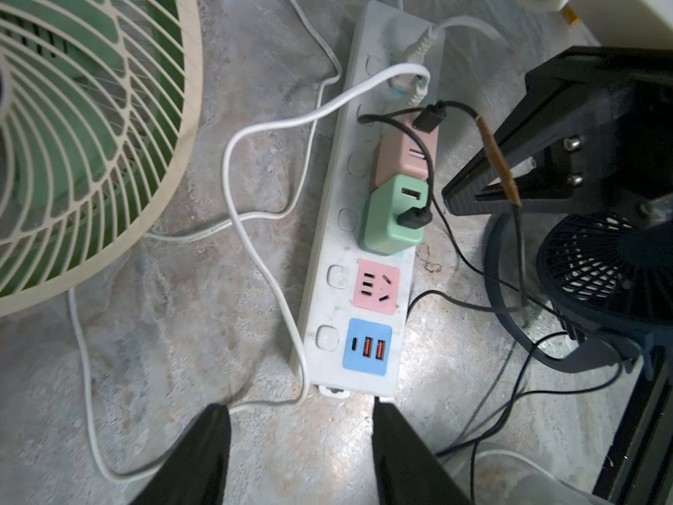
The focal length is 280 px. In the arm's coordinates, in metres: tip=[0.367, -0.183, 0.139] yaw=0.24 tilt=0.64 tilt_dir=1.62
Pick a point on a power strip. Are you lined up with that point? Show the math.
Power strip: at (338, 244)
Where the gripper would land, going straight down: (278, 352)
Offset right in the picture: about 0.041 m
Offset up in the picture: about 0.074 m
Picture right, in the arm's axes = (cos(yaw), sin(yaw)) = (cos(0.24), sin(0.24)) = (0.971, 0.238)
Picture up, in the arm's axes = (-sin(yaw), cos(yaw)) = (-0.238, 0.971)
Move = offset right * picture right + offset up * picture up = 0.041 * (0.971, 0.238) + 0.074 * (-0.238, 0.971) = (0.022, 0.082) m
Goal = tip + move = (0.367, -0.183) + (0.022, 0.082) = (0.389, -0.101) m
Length of the move = sqrt(0.022^2 + 0.082^2) = 0.085 m
Lined up (within 0.02 m)? 0.085 >= 0.02, so no
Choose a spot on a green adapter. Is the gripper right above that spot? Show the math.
Green adapter: at (392, 213)
Where the gripper would land, going straight down: (278, 352)
Offset right in the picture: about 0.064 m
Offset up in the picture: about 0.085 m
Picture right, in the arm's axes = (cos(yaw), sin(yaw)) = (cos(0.24), sin(0.24)) = (0.971, 0.238)
Picture up, in the arm's axes = (-sin(yaw), cos(yaw)) = (-0.238, 0.971)
Move = offset right * picture right + offset up * picture up = 0.064 * (0.971, 0.238) + 0.085 * (-0.238, 0.971) = (0.042, 0.098) m
Goal = tip + move = (0.367, -0.183) + (0.042, 0.098) = (0.409, -0.085) m
Length of the move = sqrt(0.042^2 + 0.098^2) = 0.107 m
Lined up (within 0.02 m)? 0.107 >= 0.02, so no
